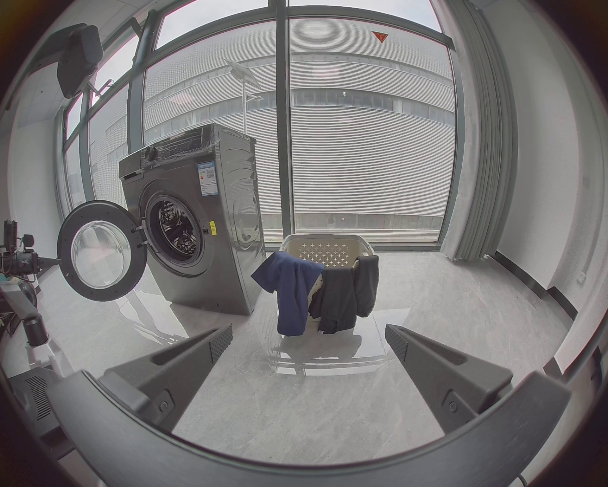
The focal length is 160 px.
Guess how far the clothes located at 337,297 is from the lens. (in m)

0.595 m

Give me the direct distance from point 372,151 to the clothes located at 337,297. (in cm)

109.4 cm

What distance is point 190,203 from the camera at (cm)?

51.9 cm

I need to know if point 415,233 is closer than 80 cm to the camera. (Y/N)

N

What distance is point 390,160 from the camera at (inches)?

43.8 in

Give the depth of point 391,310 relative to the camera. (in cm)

76.5 cm

